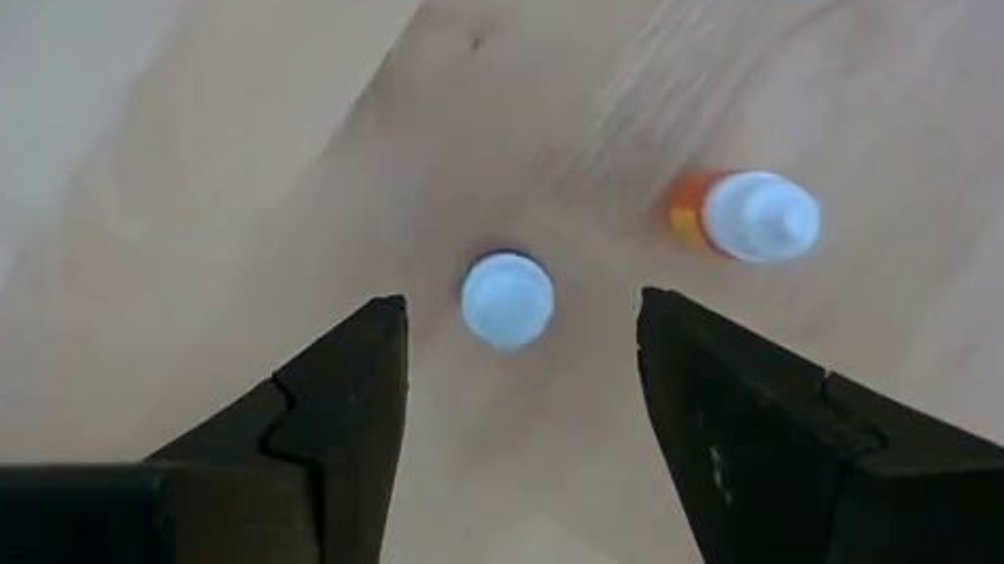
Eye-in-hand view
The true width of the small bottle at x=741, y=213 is 17 millimeters.
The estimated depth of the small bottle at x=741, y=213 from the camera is 126 millimeters.
